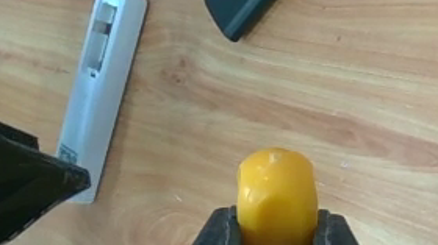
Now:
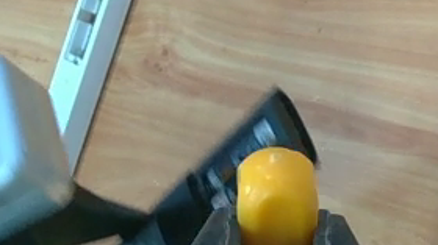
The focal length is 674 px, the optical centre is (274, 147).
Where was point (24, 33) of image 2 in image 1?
[43, 44]
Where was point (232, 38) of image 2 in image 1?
[248, 47]
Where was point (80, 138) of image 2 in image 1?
[102, 151]
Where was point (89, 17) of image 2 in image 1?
[105, 28]
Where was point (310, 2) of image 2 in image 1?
[328, 8]
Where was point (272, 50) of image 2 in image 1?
[290, 60]
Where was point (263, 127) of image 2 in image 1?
moved
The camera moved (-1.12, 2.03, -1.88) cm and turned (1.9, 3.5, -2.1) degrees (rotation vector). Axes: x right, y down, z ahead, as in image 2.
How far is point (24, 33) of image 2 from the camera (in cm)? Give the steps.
In image 1: (43, 44)
Lens distortion: small
With the camera's turn undone = (43, 44) rotated by (-1.9, -3.5, 2.1) degrees = (1, 55)
Shift in x = 1 - 24 = -23 px
Pixels from centre = 1 - 274 = -273 px
Depth = (focal length × move right - pixels from centre × move ahead) / shift = (674 × (-1.12) - (-273) × (-1.88)) / (-23) = (-754.88 - 513.24) / (-23) = -1268.12 / (-23) = 55.1 cm
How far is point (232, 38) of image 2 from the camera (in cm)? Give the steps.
In image 1: (248, 47)
Lens distortion: small
With the camera's turn undone = (248, 47) rotated by (-1.9, -3.5, 2.1) degrees = (210, 68)
Shift in y = 68 - 38 = 30 px
Pixels from centre = 68 - 147 = -79 px
Depth = (focal length × move down - pixels from centre × move ahead) / shift = (674 × 2.03 - (-79) × (-1.88)) / 30 = (1368.22 - 148.52) / 30 = 1219.7 / 30 = 40.7 cm
